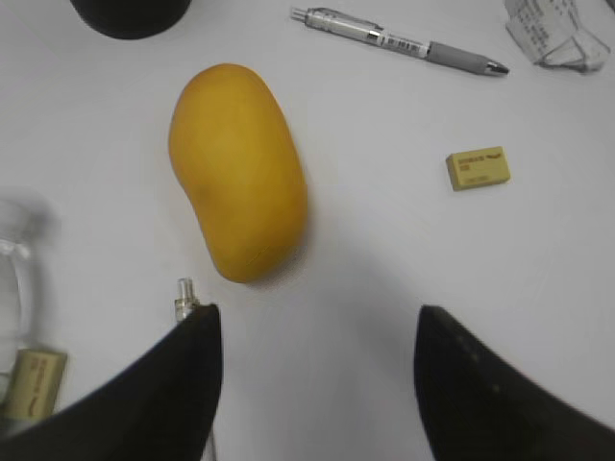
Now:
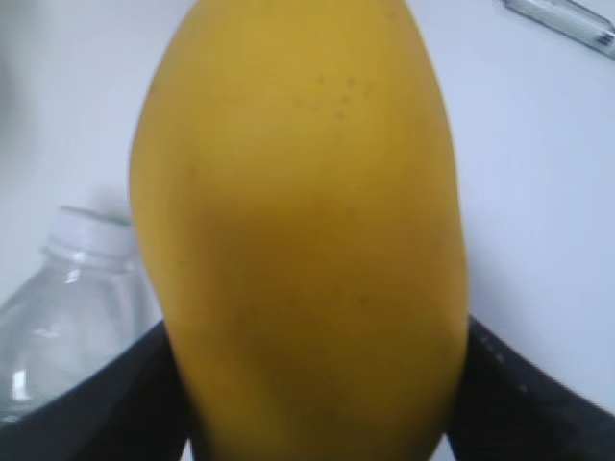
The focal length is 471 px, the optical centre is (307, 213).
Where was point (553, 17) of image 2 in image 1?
[334, 25]
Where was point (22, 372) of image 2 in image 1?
out of view
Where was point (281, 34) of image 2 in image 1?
out of view
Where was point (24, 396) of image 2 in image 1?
out of view
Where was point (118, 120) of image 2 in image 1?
out of view
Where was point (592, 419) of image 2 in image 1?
on the gripper
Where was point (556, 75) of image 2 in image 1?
[347, 66]
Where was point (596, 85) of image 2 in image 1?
[377, 69]
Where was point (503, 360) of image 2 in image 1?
on the gripper
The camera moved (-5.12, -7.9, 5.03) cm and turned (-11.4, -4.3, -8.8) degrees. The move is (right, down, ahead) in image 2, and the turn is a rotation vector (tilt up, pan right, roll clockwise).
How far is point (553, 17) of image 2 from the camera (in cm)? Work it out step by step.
Match in image 1: (334, 25)
Lens distortion: small
With the camera's turn undone = (334, 25) rotated by (11.4, 4.3, 8.8) degrees = (414, -87)
Parallax in x = 414 - 553 = -139 px
Pixels from centre = 414 - 307 = 107 px
Depth = (focal length * move right - pixels from centre * move ahead) / parallax = (471 * (-5.12) - 107 * 5.03) / (-139) = (-2411.52 - 538.21) / (-139) = -2949.73 / (-139) = 21.2 cm
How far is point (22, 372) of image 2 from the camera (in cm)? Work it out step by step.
Match in image 1: out of view, so can't triangulate
Depth: about 22.0 cm
